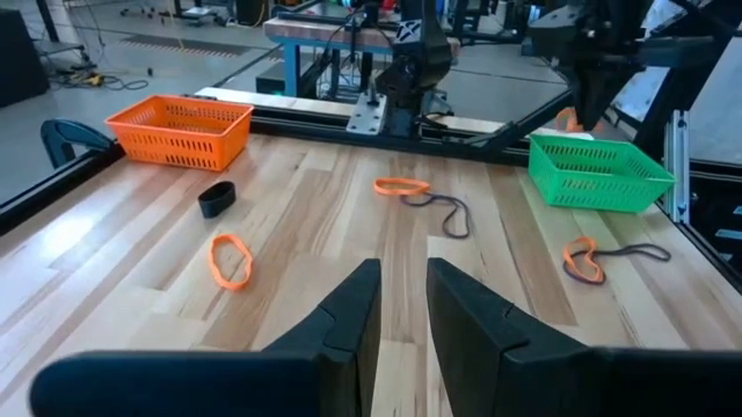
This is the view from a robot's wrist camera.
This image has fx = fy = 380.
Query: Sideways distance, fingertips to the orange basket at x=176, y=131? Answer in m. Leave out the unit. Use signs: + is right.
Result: -0.249
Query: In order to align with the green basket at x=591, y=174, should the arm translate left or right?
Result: right
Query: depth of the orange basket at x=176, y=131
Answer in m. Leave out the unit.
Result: 0.450
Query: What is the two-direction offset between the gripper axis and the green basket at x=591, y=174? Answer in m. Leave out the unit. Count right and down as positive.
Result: 0.250, 0.055
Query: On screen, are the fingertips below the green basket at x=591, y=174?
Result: yes
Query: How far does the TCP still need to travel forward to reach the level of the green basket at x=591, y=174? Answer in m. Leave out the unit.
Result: 0.340
